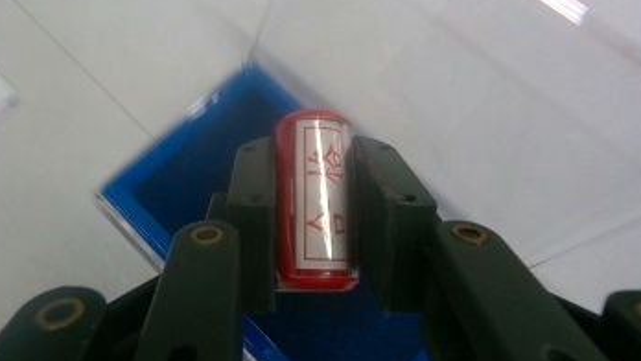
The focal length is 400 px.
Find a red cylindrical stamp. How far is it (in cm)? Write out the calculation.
Position in the image: (314, 216)
Edge pixels: (315, 109), (317, 289)
Size in pixels = √((317 − 315)² + (289 − 109)²) = 180 px
Actual size ≈ 4.1 cm
Distance from the camera = focal length × actual size ÷ size in pixels = 400 × 4.1 ÷ 180 = 9.1 cm
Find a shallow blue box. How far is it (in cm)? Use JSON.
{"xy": [328, 330], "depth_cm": 14.2}
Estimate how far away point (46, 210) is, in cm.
16.5
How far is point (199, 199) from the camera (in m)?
0.155
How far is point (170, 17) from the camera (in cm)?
20.2
